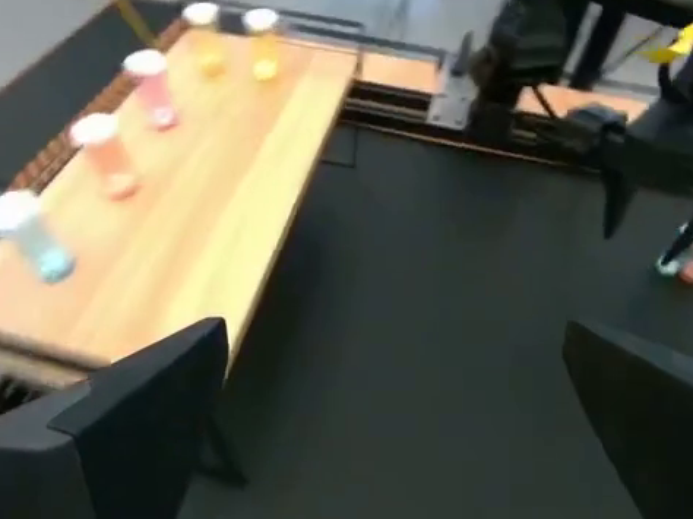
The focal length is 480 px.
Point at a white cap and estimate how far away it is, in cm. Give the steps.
Pixel: (92, 129)
Edges: (71, 131), (118, 126)
Apparent size = sqrt((118 - 71)^2 + (131 - 126)^2) = 47 px
Physical size ≈ 3.1 cm
Depth = focal length * physical size / apparent size = 480 * 3.1 / 47 = 31.7 cm
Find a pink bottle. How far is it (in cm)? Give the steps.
Pixel: (145, 63)
Edges: (139, 51), (173, 124)
Apparent size = sqrt((173 - 139)^2 + (124 - 51)^2) = 81 px
Physical size ≈ 6.4 cm
Depth = focal length * physical size / apparent size = 480 * 6.4 / 81 = 37.9 cm
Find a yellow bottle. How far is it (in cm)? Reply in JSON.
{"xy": [262, 19], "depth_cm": 42.6}
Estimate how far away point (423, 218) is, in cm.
56.4
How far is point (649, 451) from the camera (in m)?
0.08
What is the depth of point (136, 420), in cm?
7.1
